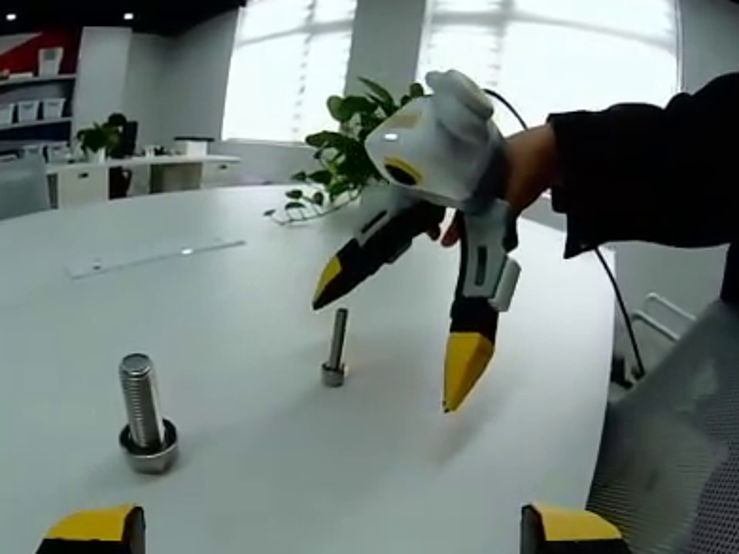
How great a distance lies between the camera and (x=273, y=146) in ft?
12.552

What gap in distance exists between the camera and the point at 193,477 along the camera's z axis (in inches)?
7.28

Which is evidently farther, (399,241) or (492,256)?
(399,241)

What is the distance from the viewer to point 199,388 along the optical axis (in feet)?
0.864

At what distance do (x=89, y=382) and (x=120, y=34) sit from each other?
242.31 inches

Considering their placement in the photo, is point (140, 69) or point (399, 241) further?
point (140, 69)

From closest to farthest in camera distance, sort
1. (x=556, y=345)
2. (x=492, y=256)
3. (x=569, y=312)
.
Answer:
(x=492, y=256)
(x=556, y=345)
(x=569, y=312)

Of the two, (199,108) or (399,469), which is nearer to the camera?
(399,469)

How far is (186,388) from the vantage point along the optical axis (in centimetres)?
26.0

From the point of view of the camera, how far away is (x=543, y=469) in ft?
0.787

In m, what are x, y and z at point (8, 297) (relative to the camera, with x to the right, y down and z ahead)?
(-0.425, 0.005, 0.333)

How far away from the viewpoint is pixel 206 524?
6.20 inches

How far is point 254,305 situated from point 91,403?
217 millimetres

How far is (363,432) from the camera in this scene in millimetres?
252

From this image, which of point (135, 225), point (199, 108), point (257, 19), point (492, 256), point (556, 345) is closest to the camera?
point (492, 256)

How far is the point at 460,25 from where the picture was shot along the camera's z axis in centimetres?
253.9

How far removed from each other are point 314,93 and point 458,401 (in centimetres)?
381.6

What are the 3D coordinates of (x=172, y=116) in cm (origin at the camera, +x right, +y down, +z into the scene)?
(-271.3, -243.0, 496.0)

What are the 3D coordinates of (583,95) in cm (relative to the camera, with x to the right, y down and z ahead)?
(139.3, -121.2, 214.1)

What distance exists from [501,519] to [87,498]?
0.236m

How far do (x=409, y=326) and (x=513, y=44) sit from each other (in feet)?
9.029

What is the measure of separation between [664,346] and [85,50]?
6452mm

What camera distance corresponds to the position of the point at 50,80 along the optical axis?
3504 mm
